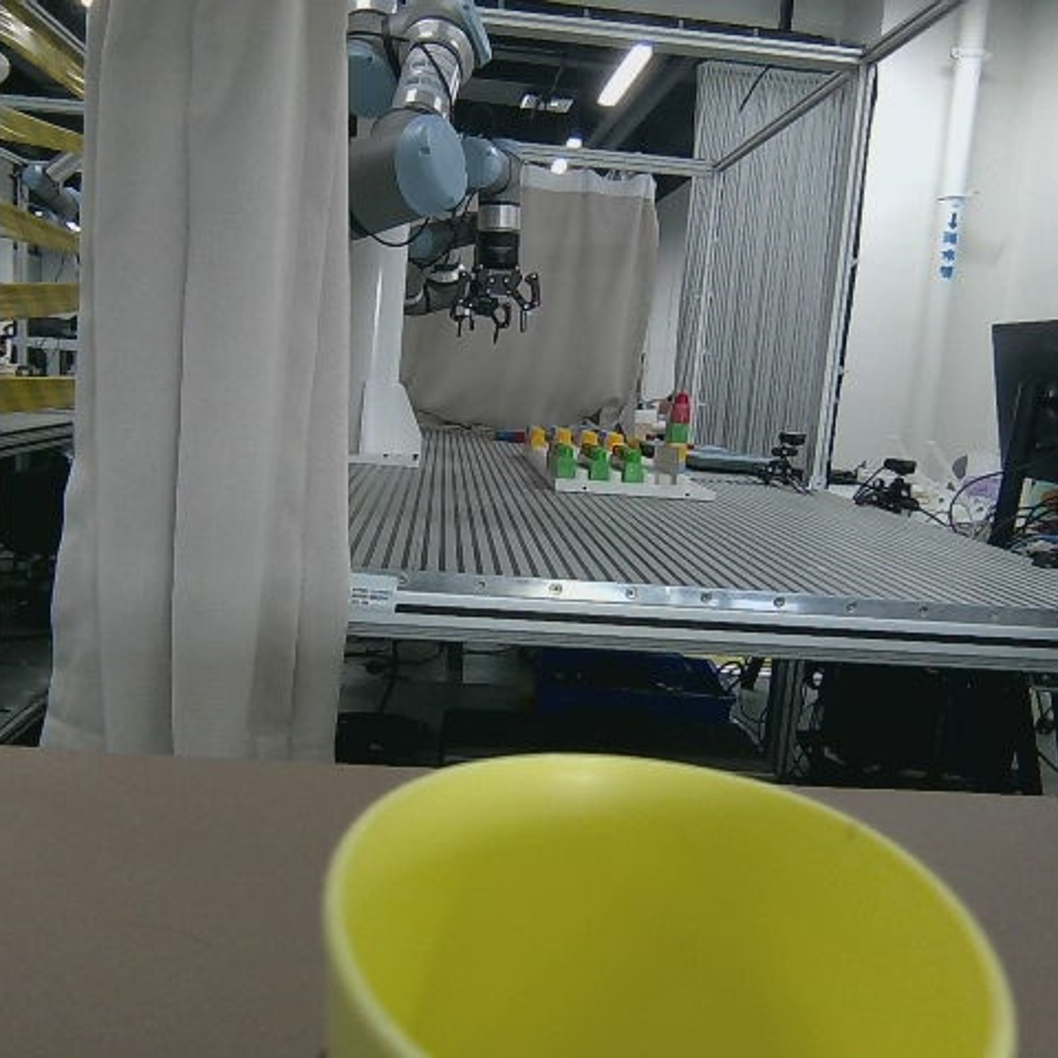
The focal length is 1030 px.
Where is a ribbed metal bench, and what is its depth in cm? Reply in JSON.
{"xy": [702, 549], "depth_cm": 134.8}
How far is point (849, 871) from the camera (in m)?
0.128
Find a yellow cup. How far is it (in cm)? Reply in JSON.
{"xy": [668, 915], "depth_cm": 14.6}
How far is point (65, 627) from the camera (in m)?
1.011
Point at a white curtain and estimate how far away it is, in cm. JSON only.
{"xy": [184, 373], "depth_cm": 94.8}
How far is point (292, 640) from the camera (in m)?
1.029
